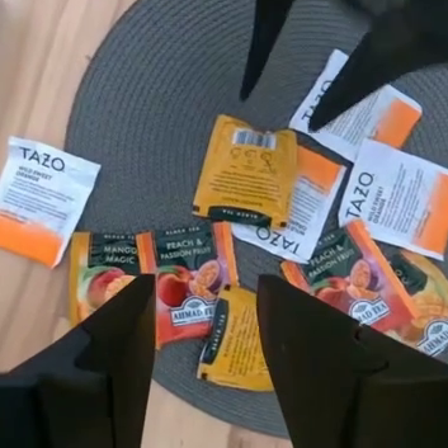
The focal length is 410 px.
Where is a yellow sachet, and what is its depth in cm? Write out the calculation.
Pixel: (245, 189)
Opposite edges: (237, 223), (258, 131)
Size in pixels = √((258 − 237)² + (223 − 131)²) = 94 px
Physical size ≈ 6.5 cm
Distance = focal length × physical size / size in pixels = 410 × 6.5 / 94 = 28.4 cm
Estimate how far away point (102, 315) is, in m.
0.079
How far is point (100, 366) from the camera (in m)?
0.061
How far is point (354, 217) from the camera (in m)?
0.289
